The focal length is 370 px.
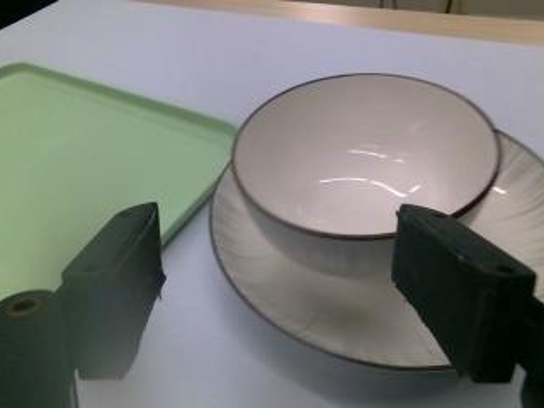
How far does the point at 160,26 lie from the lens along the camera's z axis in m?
0.485

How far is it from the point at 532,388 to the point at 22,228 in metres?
0.293

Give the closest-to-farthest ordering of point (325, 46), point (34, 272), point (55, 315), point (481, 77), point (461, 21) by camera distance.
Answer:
point (55, 315) → point (34, 272) → point (481, 77) → point (325, 46) → point (461, 21)

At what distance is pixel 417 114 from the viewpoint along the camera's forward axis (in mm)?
196

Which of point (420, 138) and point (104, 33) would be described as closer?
point (420, 138)

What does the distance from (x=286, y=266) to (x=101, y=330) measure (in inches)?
5.73

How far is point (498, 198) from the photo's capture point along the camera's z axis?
0.217 m

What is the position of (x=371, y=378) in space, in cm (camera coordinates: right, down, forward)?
(4.5, 7.9, 17.0)

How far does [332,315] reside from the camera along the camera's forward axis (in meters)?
0.182

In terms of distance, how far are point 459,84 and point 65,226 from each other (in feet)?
1.096

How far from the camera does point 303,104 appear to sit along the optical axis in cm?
20.6

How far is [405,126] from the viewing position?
0.197 meters

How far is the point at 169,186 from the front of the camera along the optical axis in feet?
0.877

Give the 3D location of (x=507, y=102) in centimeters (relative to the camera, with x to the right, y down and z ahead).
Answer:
(18.2, -7.9, 30.0)

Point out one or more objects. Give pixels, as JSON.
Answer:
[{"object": "bowl", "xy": [364, 170]}]

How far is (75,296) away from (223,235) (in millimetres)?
138

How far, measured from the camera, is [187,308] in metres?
0.201

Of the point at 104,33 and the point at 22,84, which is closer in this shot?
the point at 22,84
